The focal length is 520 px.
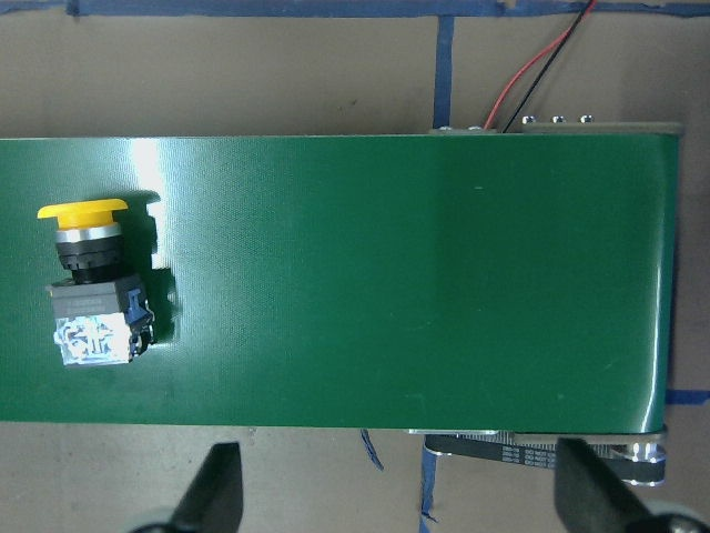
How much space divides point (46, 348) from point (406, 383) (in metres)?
0.19

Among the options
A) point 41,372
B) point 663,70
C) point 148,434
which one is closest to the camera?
point 41,372

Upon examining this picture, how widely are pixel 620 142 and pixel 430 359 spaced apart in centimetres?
14.1

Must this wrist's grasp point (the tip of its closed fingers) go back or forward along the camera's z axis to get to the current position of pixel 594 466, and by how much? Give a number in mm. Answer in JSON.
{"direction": "back", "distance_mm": 34}

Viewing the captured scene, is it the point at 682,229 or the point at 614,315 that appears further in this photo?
the point at 682,229

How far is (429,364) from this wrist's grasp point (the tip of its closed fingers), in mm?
107

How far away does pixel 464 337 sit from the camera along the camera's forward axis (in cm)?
26.3

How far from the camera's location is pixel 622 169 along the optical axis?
0.823 feet

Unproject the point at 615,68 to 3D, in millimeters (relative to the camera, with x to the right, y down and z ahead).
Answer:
(158, -122, 315)

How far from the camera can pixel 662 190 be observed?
0.825ft

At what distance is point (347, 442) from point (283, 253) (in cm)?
15.2

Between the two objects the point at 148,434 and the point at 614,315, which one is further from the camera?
the point at 148,434

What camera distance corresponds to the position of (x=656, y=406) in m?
0.26

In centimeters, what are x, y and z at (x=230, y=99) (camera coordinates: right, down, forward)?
(-8.1, -10.6, 32.9)

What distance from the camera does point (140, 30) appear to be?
32.7 centimetres

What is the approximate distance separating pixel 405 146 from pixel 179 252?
128 millimetres

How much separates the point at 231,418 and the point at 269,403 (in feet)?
0.07

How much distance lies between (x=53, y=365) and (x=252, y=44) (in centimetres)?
22.1

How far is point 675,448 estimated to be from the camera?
33.6cm

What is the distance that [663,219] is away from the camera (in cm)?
25.3

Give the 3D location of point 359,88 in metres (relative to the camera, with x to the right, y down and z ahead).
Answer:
(0.002, -0.112, 0.324)

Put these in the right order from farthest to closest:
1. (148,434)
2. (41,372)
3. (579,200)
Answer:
(148,434) > (41,372) > (579,200)

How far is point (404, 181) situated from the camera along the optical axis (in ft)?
0.84

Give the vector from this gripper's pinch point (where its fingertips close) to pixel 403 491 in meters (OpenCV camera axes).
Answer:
(0.019, 0.093, 0.187)

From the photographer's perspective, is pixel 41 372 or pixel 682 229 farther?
pixel 682 229

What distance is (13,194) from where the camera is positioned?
26.9cm

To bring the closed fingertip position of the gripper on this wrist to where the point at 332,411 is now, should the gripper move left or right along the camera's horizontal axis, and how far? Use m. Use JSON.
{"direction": "left", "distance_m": 0.025}
